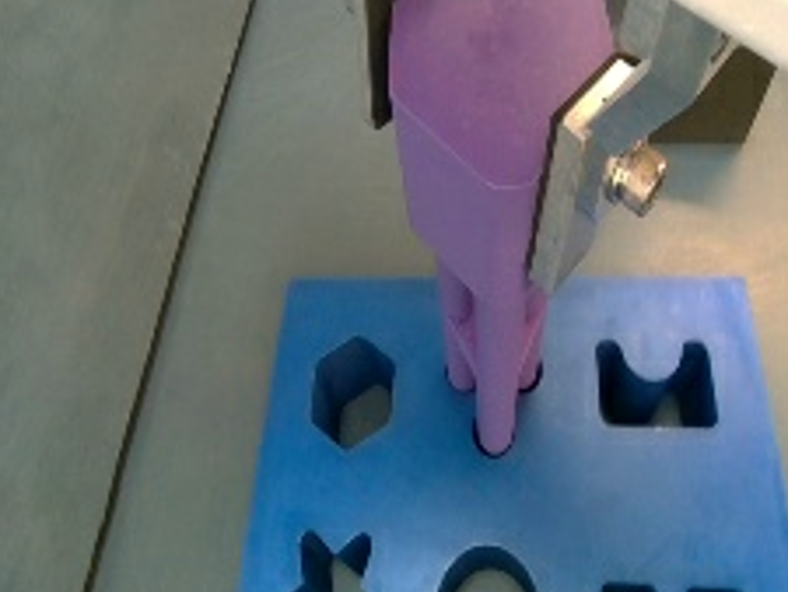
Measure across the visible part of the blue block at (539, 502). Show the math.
Actual span ≈ 22.6 cm
Opposite edges: (253, 502), (786, 502)
Apparent span = 786 - 253 = 533 px
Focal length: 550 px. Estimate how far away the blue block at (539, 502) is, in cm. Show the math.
Distance = focal length · actual span / apparent span = 550 · 22.6 / 533 = 23.3 cm
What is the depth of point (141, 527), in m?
0.30
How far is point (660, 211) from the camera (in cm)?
33.7
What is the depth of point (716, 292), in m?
0.26
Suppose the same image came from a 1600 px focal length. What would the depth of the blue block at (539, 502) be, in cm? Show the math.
Distance = focal length · actual span / apparent span = 1600 · 22.6 / 533 = 67.8 cm
